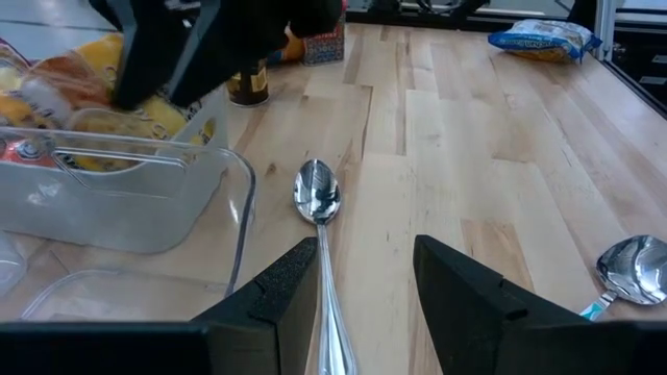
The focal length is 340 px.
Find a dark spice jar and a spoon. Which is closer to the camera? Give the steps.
Dark spice jar: pixel (246, 83), depth ≈ 39.3 cm
Spoon: pixel (633, 261), depth ≈ 22.7 cm
Comparison: 22.7 < 39.3
Closer to the camera: spoon
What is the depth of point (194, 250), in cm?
24.8
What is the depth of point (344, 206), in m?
0.285
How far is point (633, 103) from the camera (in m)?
0.437
